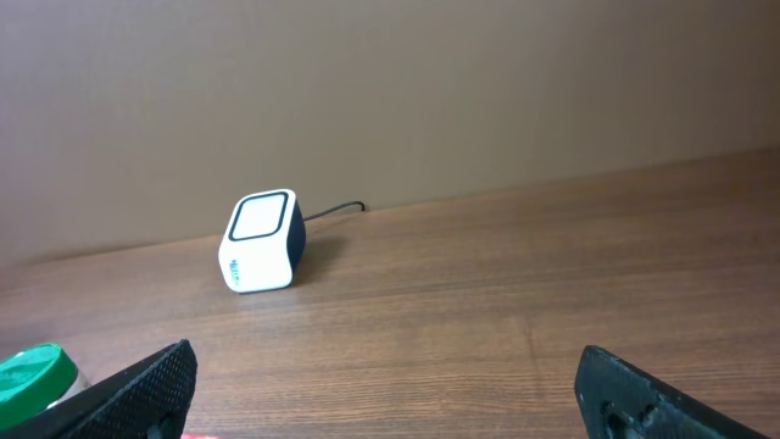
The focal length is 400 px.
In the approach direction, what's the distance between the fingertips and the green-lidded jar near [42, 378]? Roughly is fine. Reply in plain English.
In the gripper's forward direction, the gap from the tips to the green-lidded jar near [42, 378] measures 0.14 meters.
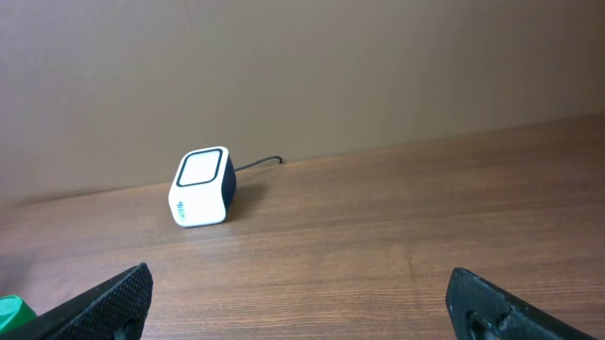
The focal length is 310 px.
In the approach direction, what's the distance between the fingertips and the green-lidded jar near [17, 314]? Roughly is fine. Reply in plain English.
In the gripper's forward direction, the gap from the tips to the green-lidded jar near [17, 314] measures 0.12 meters.
